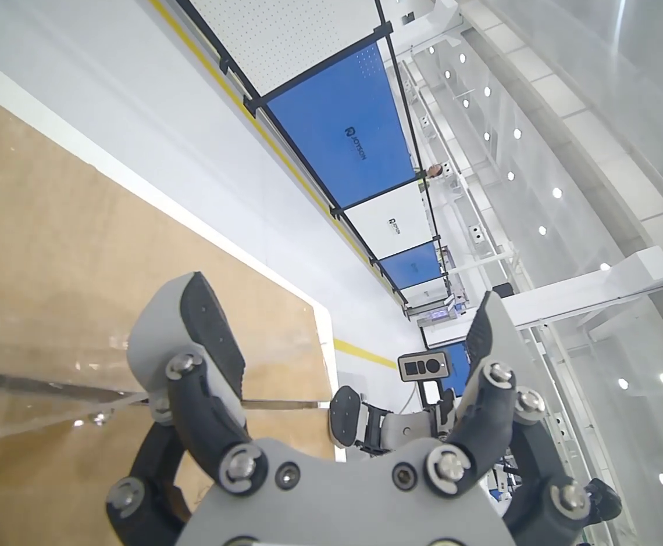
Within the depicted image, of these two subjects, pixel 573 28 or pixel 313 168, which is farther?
pixel 573 28

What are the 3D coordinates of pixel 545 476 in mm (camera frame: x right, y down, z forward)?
(53, 51, 61)

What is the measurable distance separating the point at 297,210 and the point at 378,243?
187.6cm

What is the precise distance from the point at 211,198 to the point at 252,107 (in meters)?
1.155

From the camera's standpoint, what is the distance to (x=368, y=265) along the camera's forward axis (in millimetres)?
4254

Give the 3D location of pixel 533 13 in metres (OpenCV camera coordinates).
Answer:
(3.575, -4.677, 4.445)

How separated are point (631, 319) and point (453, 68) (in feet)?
21.770

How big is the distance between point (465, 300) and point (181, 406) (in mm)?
6706

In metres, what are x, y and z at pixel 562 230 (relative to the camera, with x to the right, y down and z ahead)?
(4.471, -0.826, 5.036)

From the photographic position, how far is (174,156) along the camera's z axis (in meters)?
1.349

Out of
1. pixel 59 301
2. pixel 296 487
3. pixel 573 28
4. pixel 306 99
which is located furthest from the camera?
pixel 573 28

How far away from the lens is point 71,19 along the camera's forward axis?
40.28 inches

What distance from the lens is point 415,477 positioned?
0.056 m

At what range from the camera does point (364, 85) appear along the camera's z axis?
2.168m

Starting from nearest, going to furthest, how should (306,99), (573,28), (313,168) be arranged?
(306,99) < (313,168) < (573,28)

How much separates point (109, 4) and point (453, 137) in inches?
275.79

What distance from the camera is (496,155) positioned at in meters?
6.319

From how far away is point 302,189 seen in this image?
109.33 inches

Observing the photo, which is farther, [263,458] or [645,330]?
[645,330]

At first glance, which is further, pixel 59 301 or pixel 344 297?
pixel 344 297

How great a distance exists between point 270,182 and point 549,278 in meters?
5.978

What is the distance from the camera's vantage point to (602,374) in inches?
193.42

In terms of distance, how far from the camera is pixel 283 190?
236.8cm
